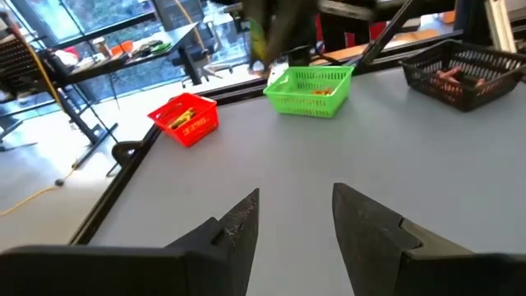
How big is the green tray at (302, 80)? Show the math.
True size ≈ 17.0 cm
Opposite edges: (265, 89), (349, 92)
Size in pixels = sqrt((349 - 265)^2 + (92 - 89)^2) = 84 px
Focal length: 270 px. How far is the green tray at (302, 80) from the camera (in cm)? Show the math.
Distance from the camera = focal length * true size / size in pixels = 270 * 17.0 / 84 = 54.6 cm
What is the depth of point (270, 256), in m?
0.32
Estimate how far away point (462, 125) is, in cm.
39.6
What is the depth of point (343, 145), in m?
0.43
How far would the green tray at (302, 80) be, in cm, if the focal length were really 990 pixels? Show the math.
Distance from the camera = focal length * true size / size in pixels = 990 * 17.0 / 84 = 200.4 cm
